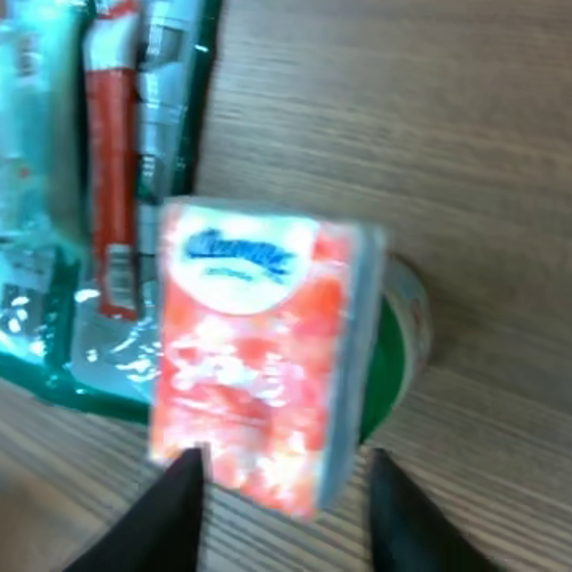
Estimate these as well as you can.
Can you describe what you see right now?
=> I see a small plastic-wrapped pack with a printed front in front of my dark gripper fingers, with a round object partly behind it and some shiny packaging to the left on a wood-grain surface.
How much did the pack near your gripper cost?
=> I can't tell its price from the photo.
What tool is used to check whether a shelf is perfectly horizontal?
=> A spirit level.
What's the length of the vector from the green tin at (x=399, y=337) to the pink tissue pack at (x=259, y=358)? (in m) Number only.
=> 0.051
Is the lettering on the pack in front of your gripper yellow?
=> No, the lettering is blue.
